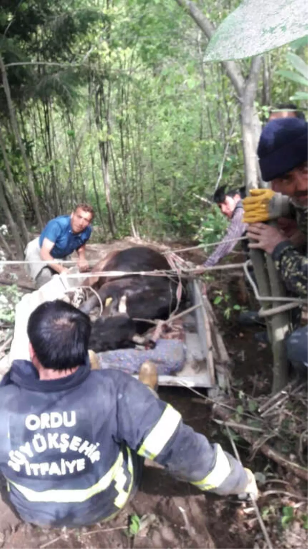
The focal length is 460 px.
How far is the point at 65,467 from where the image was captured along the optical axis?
1794mm

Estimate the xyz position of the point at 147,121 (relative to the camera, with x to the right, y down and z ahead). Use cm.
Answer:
(-11, -248, 744)

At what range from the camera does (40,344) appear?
5.65 feet

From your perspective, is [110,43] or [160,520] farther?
[110,43]

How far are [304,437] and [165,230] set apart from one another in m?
5.82

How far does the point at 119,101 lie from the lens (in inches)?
279

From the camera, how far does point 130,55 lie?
669 centimetres

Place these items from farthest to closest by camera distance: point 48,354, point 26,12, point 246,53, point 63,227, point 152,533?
point 26,12 → point 63,227 → point 152,533 → point 48,354 → point 246,53

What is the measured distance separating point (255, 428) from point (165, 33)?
5.13 meters

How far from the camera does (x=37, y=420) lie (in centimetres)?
171

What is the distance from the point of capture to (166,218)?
7.71m

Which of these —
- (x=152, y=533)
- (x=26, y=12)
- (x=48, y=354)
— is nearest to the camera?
(x=48, y=354)

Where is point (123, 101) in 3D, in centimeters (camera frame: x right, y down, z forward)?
(-48, -266, 707)

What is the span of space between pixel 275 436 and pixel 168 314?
1.78m

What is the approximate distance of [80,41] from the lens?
6508 mm

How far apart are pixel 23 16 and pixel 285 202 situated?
5.47 meters

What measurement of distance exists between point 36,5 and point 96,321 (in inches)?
189

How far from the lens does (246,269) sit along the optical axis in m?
2.67

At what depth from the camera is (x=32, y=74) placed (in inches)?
250

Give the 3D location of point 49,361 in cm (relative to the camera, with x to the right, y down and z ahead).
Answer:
(-39, 32, 170)

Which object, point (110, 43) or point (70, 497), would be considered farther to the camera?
point (110, 43)

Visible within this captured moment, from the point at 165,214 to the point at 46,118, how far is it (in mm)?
2451

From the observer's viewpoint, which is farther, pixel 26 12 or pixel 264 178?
pixel 26 12
